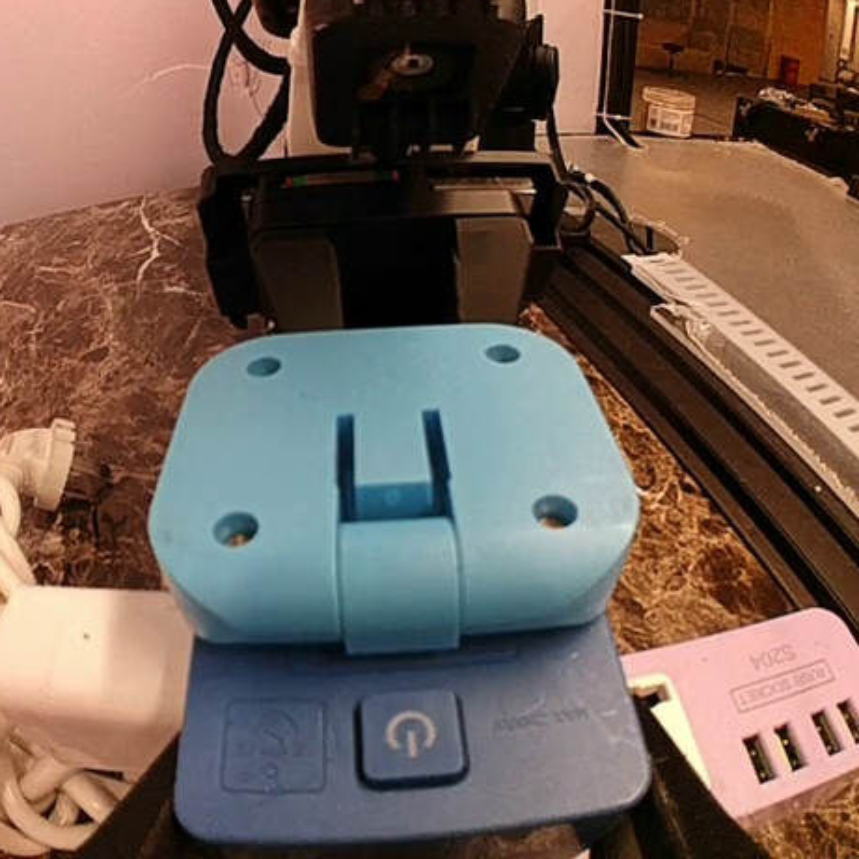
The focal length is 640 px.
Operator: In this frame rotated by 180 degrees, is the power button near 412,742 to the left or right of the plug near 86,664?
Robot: Left
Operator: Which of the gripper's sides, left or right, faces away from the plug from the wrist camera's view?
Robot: Right
